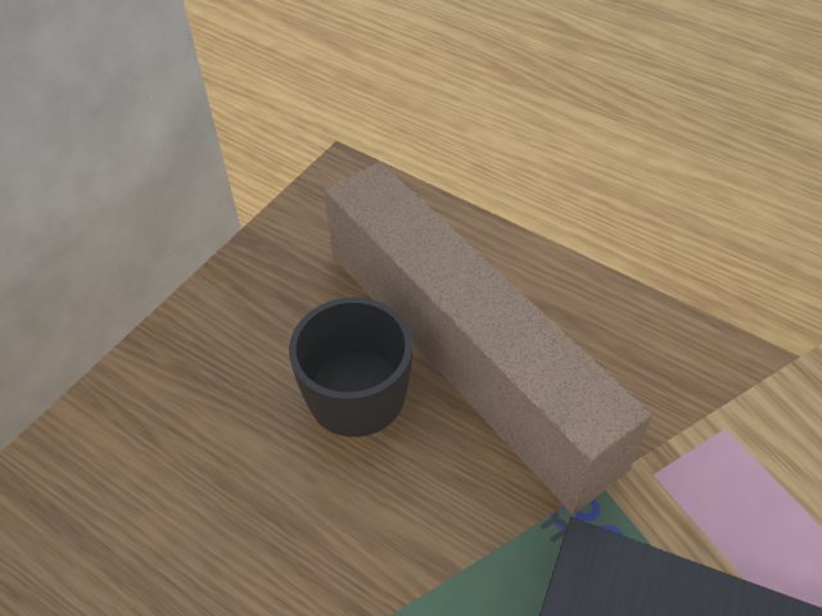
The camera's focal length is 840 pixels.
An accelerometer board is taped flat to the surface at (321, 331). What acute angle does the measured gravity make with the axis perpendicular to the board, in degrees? 86
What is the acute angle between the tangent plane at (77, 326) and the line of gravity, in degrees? 0
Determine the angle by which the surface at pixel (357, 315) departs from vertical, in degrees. 3
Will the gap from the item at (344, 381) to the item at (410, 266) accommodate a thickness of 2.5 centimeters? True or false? false
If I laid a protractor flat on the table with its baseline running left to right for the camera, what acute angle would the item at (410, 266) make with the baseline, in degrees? 53
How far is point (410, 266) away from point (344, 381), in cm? 7.1
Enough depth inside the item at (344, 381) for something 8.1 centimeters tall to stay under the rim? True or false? false
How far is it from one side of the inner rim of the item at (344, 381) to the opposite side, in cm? 5.2
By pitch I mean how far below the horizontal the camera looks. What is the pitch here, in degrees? 53
